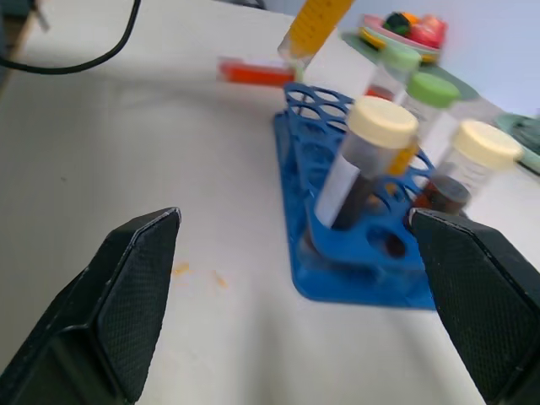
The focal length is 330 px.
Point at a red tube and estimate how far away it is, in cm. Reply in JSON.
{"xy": [253, 73], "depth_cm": 43.5}
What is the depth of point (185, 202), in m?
0.252
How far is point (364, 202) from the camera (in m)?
0.197
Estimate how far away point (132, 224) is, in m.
0.077
